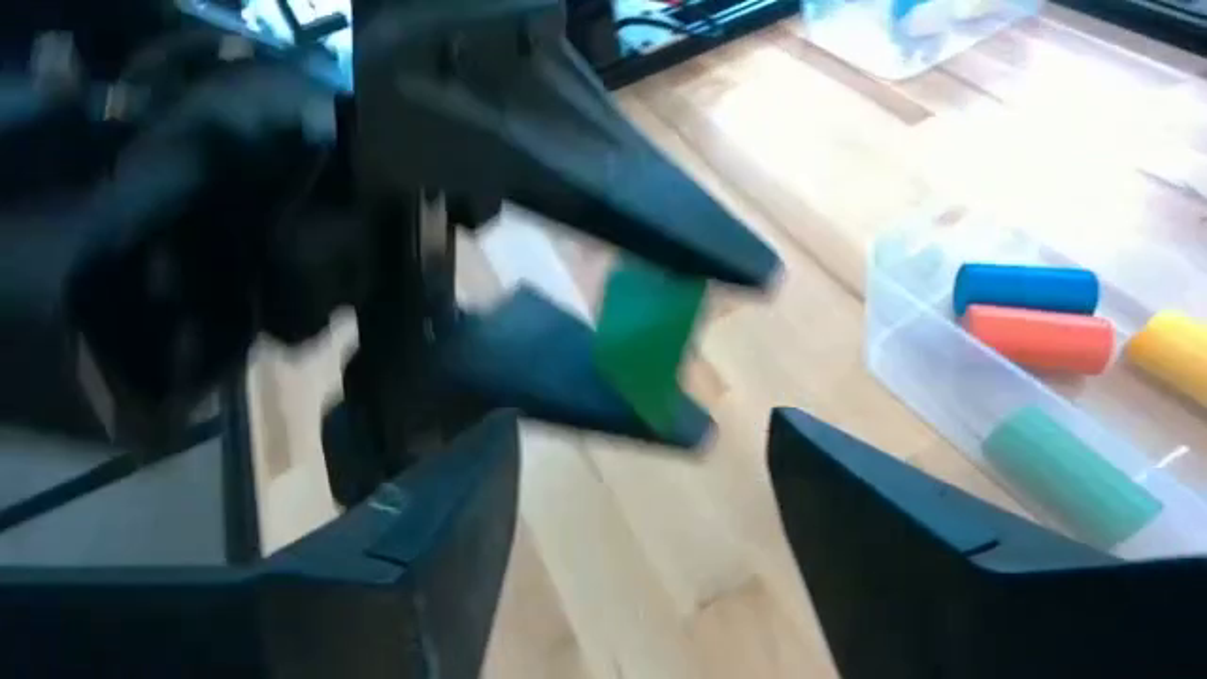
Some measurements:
Q: how wide is the green block near (651, 304), more than 2 inches?
A: No
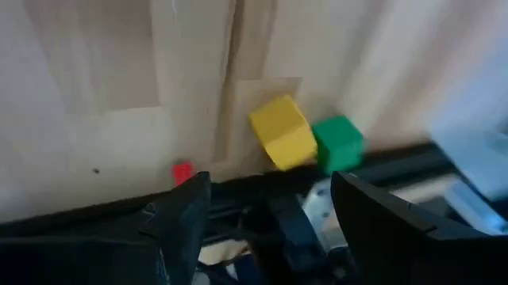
Q: how wide is the yellow cube near (281, 126), more than 3 inches?
A: No
